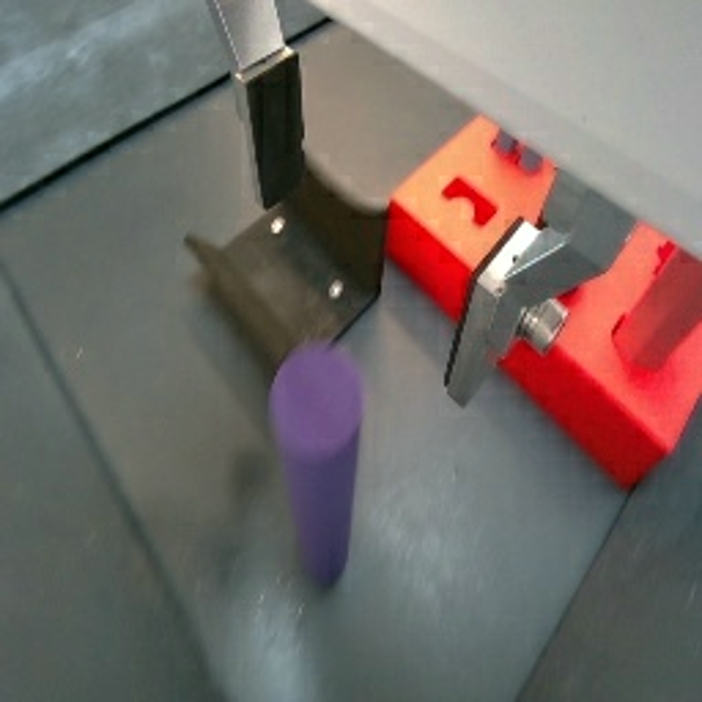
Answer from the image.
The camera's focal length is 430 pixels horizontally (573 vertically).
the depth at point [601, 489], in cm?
29 centimetres
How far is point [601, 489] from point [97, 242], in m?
0.43 metres
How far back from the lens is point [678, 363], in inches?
11 inches
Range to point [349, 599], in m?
0.26 metres
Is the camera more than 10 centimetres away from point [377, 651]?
yep
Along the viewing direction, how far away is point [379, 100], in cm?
48 centimetres
